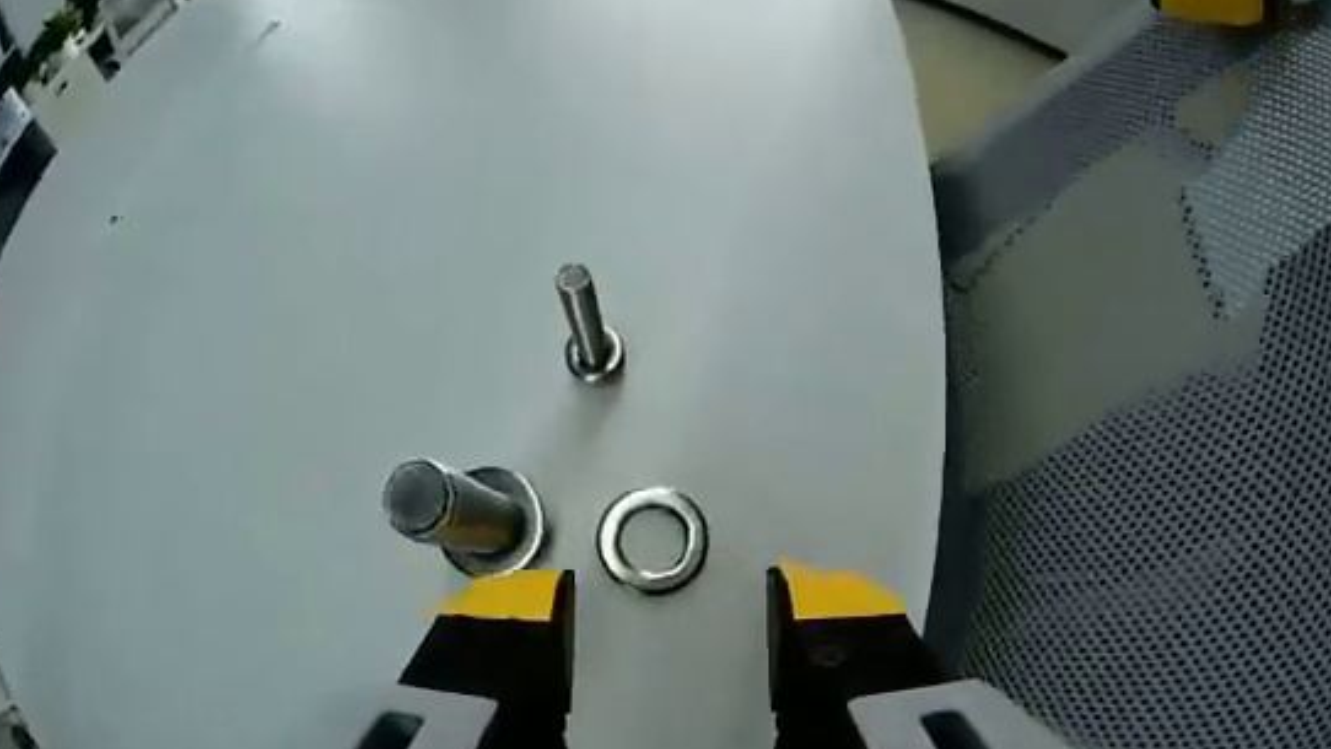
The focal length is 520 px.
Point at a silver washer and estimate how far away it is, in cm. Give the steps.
Pixel: (666, 499)
Edges: (597, 540), (706, 540)
Size in pixels = 706 - 597 = 109 px
Physical size ~ 3.5 cm
Depth = focal length * physical size / size in pixels = 520 * 3.5 / 109 = 16.7 cm
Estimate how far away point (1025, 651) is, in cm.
14.0
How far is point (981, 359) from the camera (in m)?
0.204
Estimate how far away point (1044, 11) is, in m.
1.432
